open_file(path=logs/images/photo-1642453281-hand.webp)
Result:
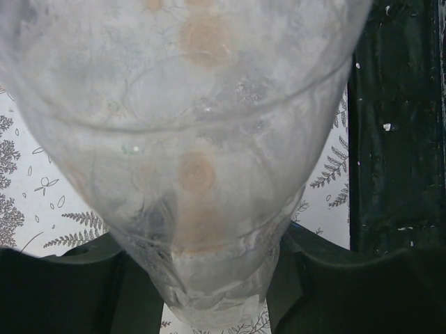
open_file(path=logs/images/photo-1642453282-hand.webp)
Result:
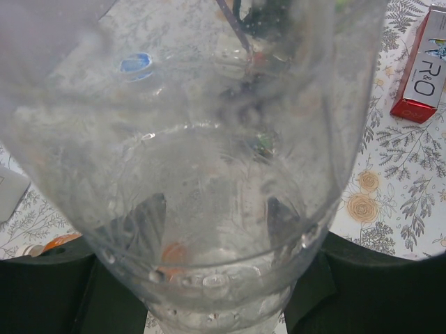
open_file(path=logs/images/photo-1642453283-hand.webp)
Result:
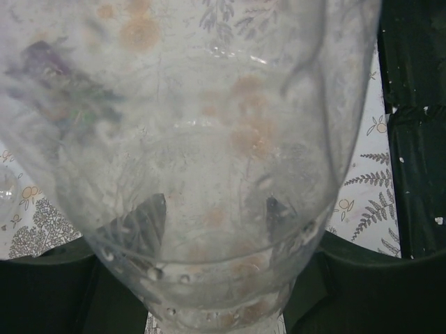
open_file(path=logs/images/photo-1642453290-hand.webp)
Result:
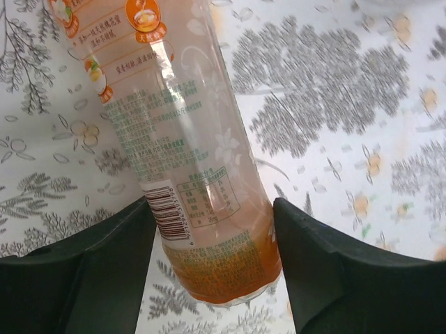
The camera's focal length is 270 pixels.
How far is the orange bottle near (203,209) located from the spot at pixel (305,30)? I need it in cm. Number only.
13.5
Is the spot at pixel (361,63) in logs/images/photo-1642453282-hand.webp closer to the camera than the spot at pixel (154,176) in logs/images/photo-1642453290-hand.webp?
nope
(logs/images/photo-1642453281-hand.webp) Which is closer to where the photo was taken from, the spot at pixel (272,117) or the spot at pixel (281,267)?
spot at pixel (281,267)
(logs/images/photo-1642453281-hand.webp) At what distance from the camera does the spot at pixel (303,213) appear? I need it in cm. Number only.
20.3
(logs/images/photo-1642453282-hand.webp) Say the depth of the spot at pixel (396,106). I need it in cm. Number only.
40.2
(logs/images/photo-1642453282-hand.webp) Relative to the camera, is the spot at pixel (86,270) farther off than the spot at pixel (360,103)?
nope
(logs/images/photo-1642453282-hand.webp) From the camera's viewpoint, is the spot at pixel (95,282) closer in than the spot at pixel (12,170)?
yep
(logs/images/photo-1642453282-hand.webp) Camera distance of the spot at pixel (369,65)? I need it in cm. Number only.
45.3
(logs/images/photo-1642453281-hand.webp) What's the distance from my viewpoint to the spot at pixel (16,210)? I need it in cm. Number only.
21.2
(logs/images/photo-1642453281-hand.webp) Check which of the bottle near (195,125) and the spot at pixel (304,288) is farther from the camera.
bottle near (195,125)
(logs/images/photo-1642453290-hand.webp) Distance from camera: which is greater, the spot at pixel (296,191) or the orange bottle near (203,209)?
spot at pixel (296,191)
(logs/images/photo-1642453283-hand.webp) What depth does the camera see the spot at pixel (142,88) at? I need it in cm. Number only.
27.0
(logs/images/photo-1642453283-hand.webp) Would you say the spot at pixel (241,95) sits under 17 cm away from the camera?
nope
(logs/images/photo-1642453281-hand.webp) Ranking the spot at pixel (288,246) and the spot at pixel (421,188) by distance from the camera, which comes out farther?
spot at pixel (421,188)
